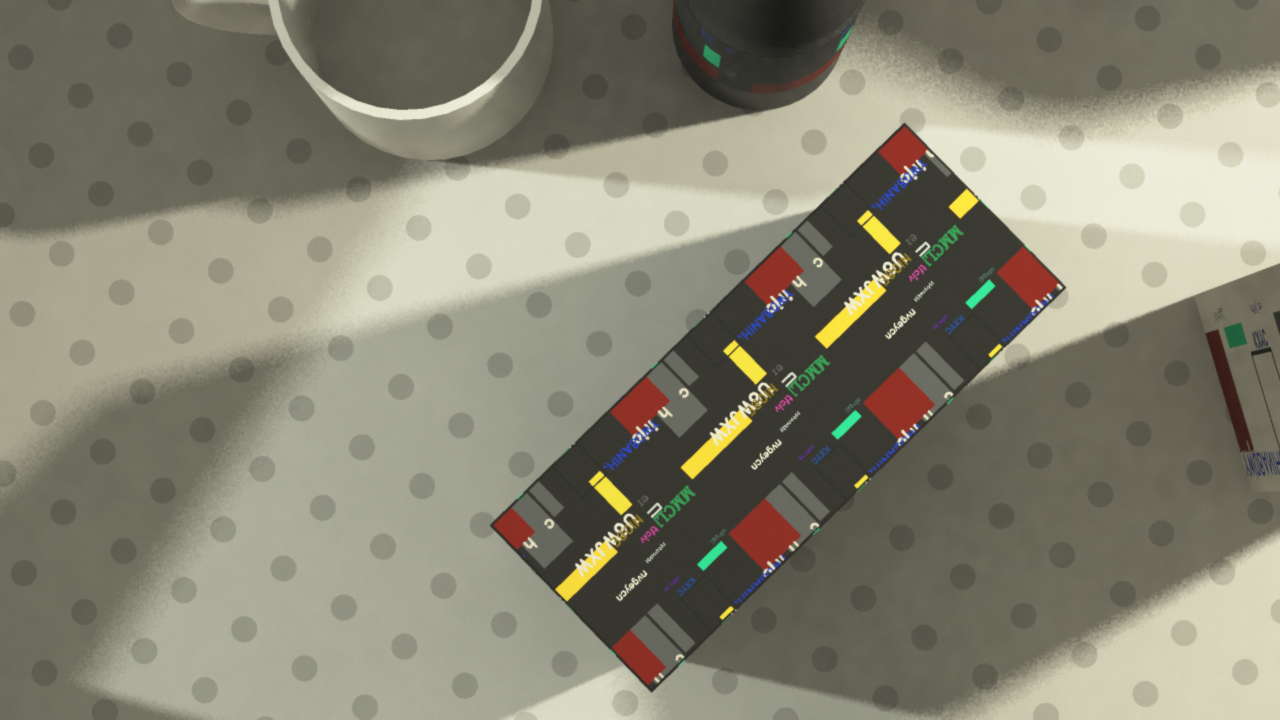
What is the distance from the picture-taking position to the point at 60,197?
96.4 cm

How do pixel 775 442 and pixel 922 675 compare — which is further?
pixel 922 675

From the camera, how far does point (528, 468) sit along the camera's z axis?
37.75 inches

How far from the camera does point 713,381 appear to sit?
0.76m

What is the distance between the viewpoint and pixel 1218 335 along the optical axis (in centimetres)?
94.1

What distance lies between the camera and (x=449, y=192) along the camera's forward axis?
96.4 cm

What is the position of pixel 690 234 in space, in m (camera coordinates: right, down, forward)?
(0.017, -0.043, 0.963)

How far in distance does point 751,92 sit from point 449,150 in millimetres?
104

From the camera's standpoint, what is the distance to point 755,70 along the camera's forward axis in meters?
0.88

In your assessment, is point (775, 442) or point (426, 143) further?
point (426, 143)

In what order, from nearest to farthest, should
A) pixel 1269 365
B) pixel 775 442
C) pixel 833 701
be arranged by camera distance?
pixel 775 442 → pixel 1269 365 → pixel 833 701

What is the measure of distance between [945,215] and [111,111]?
336mm

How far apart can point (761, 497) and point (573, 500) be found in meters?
0.05

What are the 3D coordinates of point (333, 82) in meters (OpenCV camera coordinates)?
(-0.105, -0.095, 0.962)

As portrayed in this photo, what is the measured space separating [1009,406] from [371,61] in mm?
248

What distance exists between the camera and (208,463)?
959mm

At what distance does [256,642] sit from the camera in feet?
3.14

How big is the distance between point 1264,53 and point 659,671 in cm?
35.1

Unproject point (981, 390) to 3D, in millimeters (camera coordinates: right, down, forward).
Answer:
(117, 10, 960)

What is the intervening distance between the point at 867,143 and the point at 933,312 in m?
0.21

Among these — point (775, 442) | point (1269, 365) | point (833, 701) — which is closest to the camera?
point (775, 442)

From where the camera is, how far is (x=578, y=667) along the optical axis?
37.62 inches
